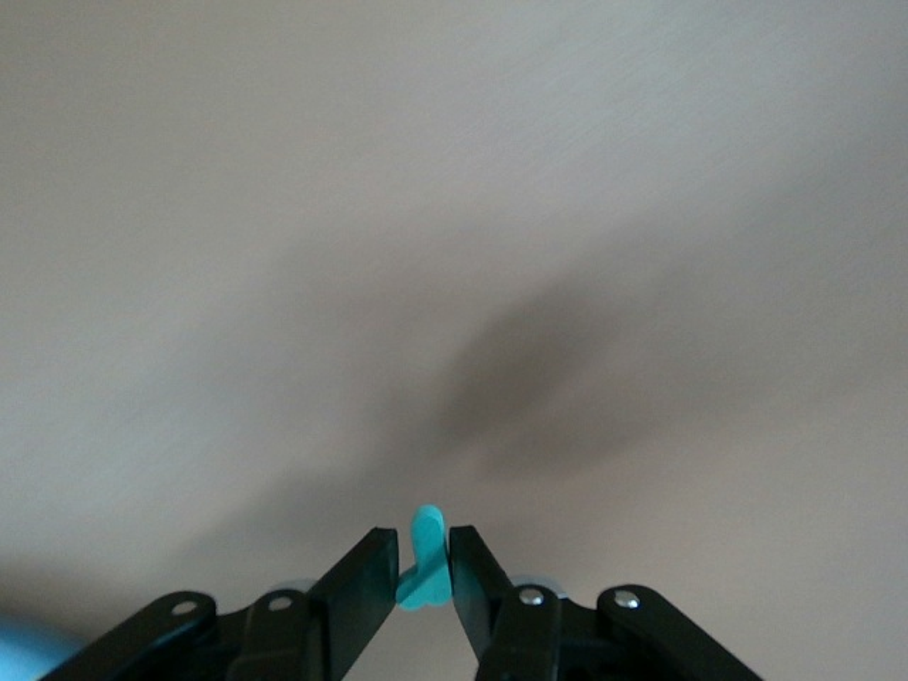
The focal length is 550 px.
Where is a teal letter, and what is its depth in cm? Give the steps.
Location: (423, 555)
Endpoints: (416, 512), (425, 606)
Apparent size = √((425 − 416)² + (606 − 512)²) = 94 px
Physical size ≈ 2.4 cm
Distance from the camera = focal length × physical size ÷ apparent size = 550 × 2.4 ÷ 94 = 14.0 cm
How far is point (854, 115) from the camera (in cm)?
16.0
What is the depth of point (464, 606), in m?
0.126
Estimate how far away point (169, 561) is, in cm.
20.7
